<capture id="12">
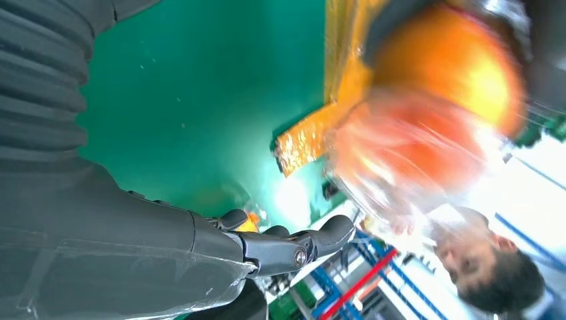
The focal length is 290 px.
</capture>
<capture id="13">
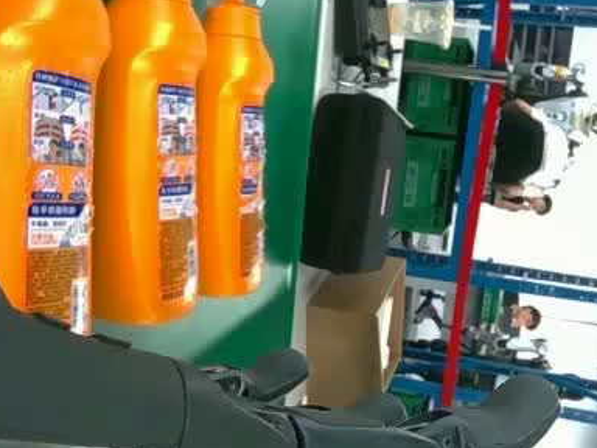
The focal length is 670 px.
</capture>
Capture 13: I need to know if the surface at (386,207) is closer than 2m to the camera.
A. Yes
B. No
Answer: A
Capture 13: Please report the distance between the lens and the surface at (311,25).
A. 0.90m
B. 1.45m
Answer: A
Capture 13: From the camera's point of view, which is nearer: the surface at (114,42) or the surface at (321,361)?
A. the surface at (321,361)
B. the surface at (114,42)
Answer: B
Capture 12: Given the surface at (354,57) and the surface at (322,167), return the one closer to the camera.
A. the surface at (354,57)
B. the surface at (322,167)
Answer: A
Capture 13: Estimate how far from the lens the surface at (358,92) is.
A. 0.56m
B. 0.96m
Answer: B
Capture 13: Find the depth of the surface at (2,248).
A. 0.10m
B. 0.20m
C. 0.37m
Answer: C
